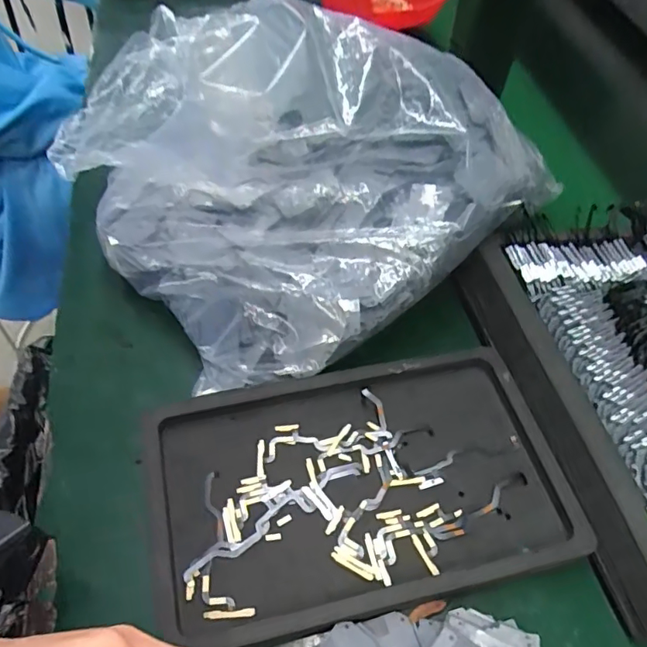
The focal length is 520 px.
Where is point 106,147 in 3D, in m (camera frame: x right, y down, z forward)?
(-0.171, -0.134, 0.446)

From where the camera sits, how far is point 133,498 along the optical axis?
327mm

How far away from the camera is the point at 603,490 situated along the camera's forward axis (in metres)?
0.28

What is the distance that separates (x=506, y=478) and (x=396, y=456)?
0.07 meters

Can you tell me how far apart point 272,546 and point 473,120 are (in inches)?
12.81

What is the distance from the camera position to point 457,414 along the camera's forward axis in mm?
351

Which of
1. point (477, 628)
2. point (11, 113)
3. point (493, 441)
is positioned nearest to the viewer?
point (477, 628)

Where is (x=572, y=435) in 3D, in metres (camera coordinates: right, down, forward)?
(0.148, 0.067, 0.299)

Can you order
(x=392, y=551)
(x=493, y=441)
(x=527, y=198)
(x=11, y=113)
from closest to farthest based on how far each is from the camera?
(x=392, y=551)
(x=493, y=441)
(x=527, y=198)
(x=11, y=113)

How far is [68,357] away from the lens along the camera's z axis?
1.348ft

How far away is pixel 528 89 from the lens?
0.71m

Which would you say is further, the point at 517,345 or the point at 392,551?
the point at 517,345

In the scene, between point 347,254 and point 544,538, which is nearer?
point 544,538

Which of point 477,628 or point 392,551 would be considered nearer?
point 477,628

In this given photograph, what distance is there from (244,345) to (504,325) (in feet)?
0.61

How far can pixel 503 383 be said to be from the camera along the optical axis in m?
0.35

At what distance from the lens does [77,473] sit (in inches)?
13.41

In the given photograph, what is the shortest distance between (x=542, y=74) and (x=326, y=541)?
25.45 inches

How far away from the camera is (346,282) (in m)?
0.36

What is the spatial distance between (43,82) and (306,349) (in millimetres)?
860

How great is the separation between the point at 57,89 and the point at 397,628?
1.01 m

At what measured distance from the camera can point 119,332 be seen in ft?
1.41

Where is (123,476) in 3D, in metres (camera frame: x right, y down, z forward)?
(-0.133, 0.104, 0.337)
